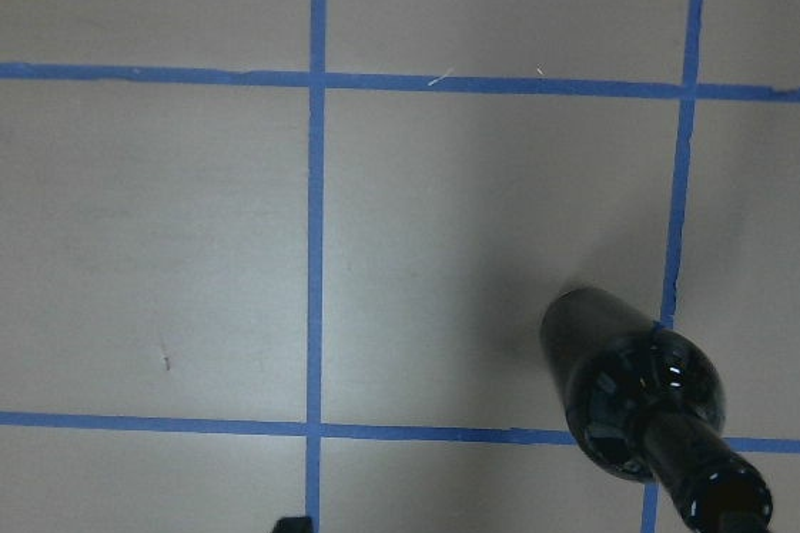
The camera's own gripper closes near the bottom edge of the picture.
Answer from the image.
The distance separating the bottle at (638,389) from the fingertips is 13.9 cm.
